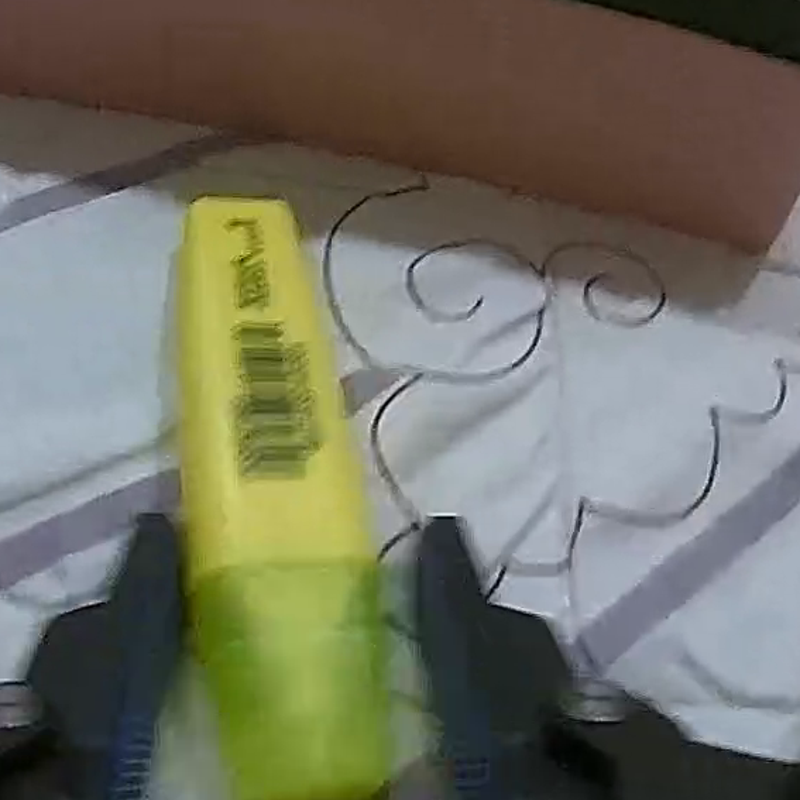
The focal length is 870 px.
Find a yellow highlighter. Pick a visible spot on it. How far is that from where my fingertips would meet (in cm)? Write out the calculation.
Where the fingertips would meet: at (298, 565), depth ≈ 12.9 cm
Yellow highlighter: at (275, 443), depth ≈ 12.0 cm
Forward = object depth - fingertip depth = 12.0 - 12.9 = -0.9 cm
Right of the fingertips ≈ -0.3 cm
Down from the fingertips ≈ -2.0 cm
Distance = √(forward² + right² + down²) = √((-0.9)² + (-0.3)² + (-2.0)²) = 2.2 cm
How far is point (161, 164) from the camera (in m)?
0.177
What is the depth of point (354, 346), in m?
0.147
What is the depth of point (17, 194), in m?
0.170
